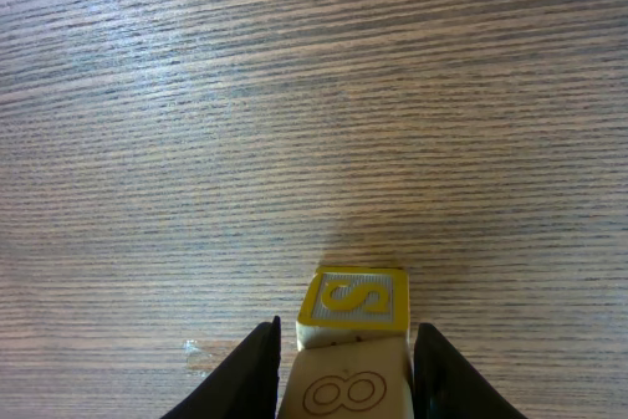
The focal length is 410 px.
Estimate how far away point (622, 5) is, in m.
0.097
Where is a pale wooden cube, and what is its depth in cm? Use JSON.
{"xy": [348, 383], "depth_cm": 9.0}
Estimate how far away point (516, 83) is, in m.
0.106
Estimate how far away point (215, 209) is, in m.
0.131
